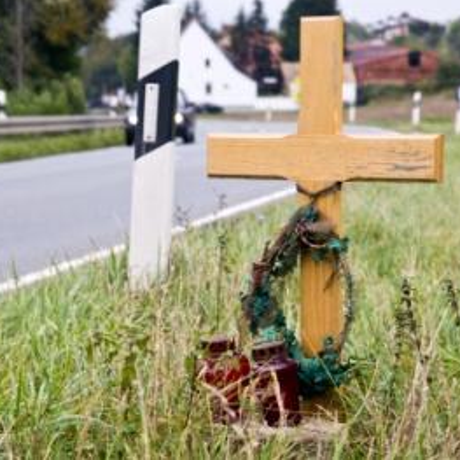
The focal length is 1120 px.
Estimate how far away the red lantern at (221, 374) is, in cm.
273.3
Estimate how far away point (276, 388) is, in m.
2.719
